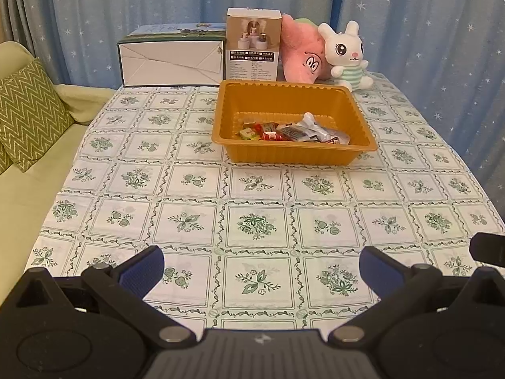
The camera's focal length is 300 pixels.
point-to-point distance the blue curtain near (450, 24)–the brown carton near (253, 46) = 689 millimetres.
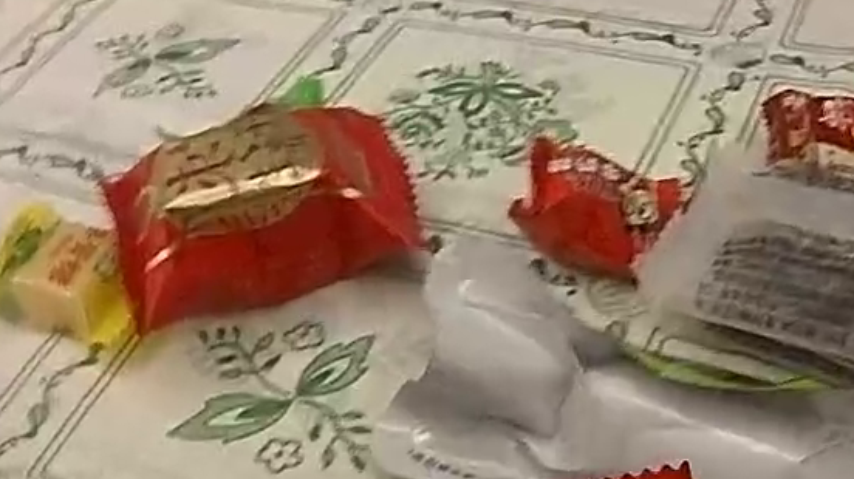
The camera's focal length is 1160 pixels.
point-to-point distance the yellow candy near (56, 280)–the big red pastry pack near (259, 210) = 50 millimetres.
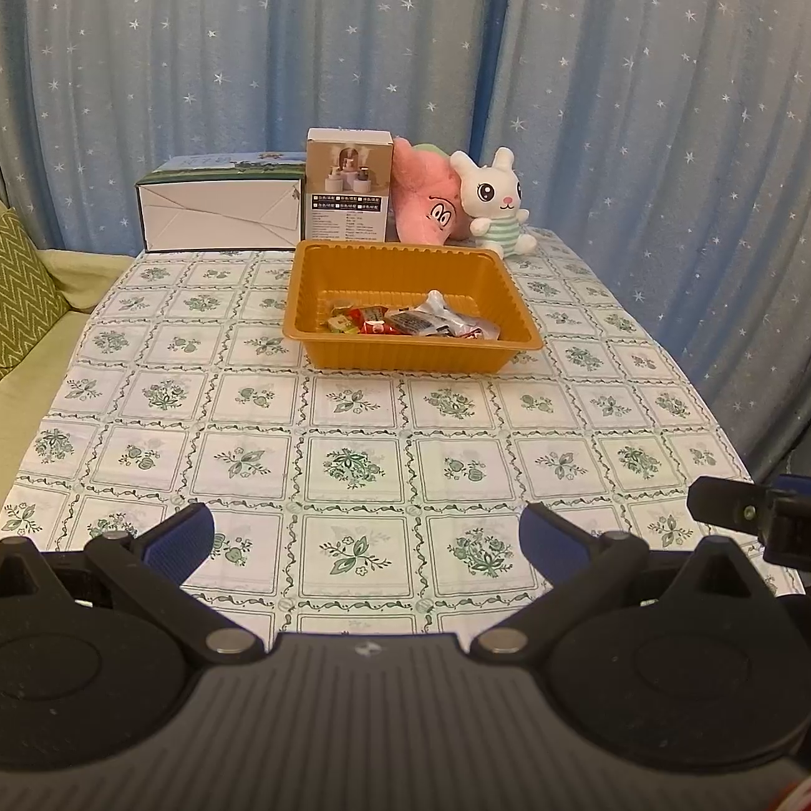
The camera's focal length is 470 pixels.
point-to-point distance the pink plush near (427, 200)–the white rabbit plush near (495, 200) = 111 millimetres.
